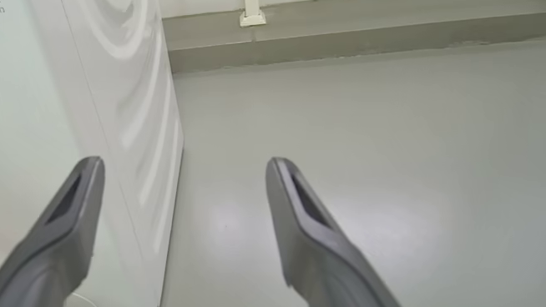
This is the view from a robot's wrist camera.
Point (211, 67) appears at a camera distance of 112.1 centimetres.
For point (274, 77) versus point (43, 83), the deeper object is point (274, 77).
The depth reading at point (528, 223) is 69.7 centimetres.
